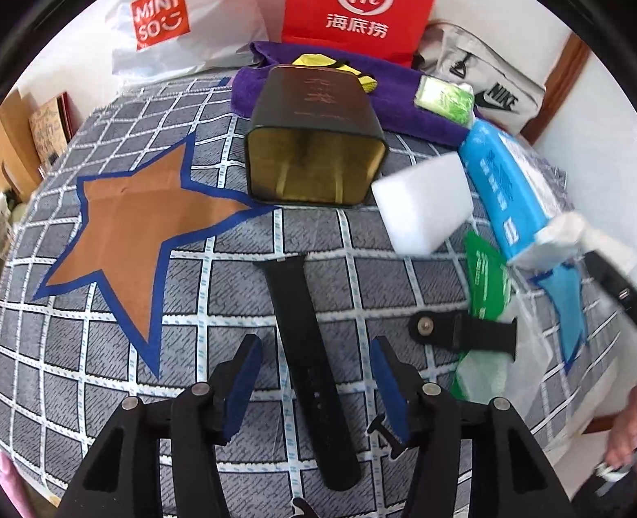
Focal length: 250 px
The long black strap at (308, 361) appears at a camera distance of 11.8 cm.
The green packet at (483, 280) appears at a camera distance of 15.3 cm.
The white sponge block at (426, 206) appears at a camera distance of 13.8 cm.
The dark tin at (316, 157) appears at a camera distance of 13.4 cm.
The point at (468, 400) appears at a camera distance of 12.0 cm.
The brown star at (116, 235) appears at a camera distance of 13.3 cm.
